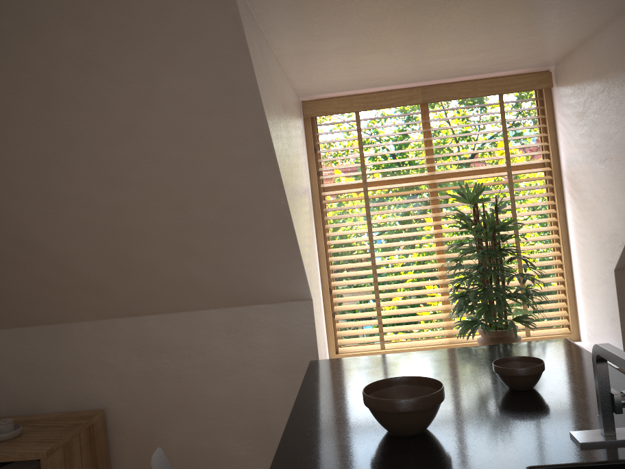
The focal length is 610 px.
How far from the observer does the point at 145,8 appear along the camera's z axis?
69.2 inches

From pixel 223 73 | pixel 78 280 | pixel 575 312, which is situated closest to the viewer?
pixel 223 73

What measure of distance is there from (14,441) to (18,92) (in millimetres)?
1625

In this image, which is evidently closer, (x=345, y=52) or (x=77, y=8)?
(x=77, y=8)

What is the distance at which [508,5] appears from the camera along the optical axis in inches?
87.8

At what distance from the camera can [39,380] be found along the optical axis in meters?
3.18

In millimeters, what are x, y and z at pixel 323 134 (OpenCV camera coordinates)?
(62, -592, 3556)

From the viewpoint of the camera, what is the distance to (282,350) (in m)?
3.06

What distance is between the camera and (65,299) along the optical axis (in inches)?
117

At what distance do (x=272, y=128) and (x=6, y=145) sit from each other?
96 cm

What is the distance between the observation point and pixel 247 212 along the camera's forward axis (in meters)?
2.50

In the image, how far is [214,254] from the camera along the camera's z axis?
272 cm

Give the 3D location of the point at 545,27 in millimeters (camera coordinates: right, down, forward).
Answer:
(1010, -894, 2594)

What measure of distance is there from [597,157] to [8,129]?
8.47 feet

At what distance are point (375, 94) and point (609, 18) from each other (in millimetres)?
1305

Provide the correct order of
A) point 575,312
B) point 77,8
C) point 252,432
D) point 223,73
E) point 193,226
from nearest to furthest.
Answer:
1. point 77,8
2. point 223,73
3. point 193,226
4. point 252,432
5. point 575,312

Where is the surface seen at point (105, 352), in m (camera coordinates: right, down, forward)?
(-1.06, 0.60, 3.14)

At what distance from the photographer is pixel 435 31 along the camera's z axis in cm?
248

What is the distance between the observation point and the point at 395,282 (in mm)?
3675

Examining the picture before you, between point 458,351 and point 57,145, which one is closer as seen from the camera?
point 57,145

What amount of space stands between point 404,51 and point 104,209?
148 centimetres

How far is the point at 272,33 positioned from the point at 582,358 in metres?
1.59

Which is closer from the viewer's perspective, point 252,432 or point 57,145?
point 57,145
